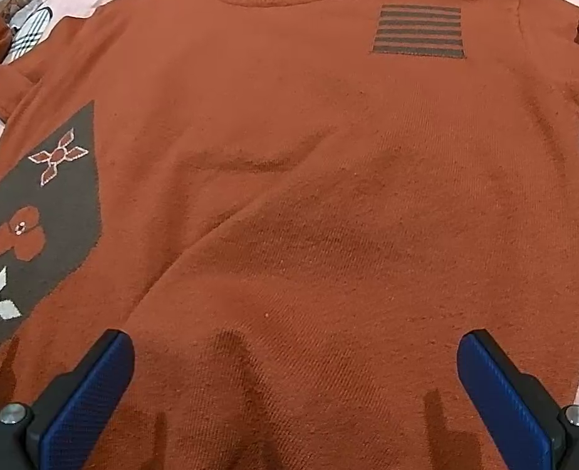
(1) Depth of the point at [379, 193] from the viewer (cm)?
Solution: 17.9
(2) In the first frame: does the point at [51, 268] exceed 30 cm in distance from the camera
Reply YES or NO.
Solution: NO.
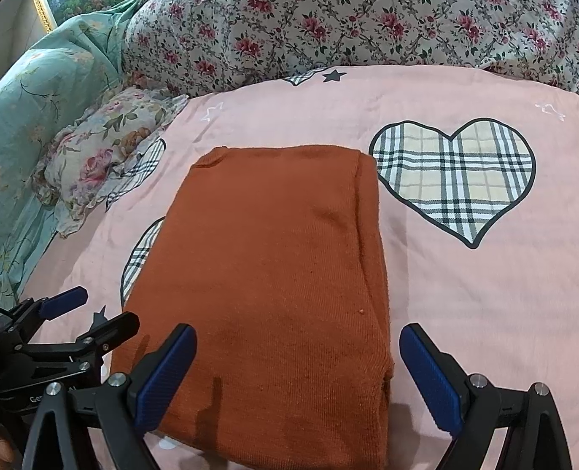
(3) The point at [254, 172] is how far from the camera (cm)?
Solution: 27.3
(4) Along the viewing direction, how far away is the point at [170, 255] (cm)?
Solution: 23.1
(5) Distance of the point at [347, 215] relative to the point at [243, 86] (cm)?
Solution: 45.5
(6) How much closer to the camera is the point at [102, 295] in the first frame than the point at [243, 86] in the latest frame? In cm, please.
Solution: 31.4
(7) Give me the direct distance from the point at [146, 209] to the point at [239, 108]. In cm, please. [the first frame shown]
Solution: 8.8
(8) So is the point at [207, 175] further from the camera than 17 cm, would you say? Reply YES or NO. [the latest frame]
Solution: YES.
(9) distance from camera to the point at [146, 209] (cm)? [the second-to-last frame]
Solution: 19.8
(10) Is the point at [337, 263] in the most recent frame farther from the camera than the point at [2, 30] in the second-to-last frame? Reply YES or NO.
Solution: NO.
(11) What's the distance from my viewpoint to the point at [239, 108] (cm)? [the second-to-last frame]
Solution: 23.2
